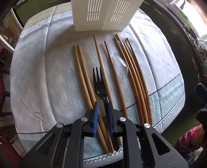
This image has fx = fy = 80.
viewer distance to the black fork near [100, 85] (cm) ... 14.4
distance from camera to the surface at [124, 20] (cm) ... 13.8
true distance the black fork near [100, 85] to the surface at [69, 37] (cm) ... 13.4
depth of the surface at [118, 81] (cm) ... 15.2
the surface at [69, 37] camera distance (cm) ... 15.1
depth to the surface at [39, 107] (cm) ... 11.7
the surface at [133, 97] camera depth (cm) ... 15.5
sensor-to-surface at [134, 37] distance (cm) ... 18.6
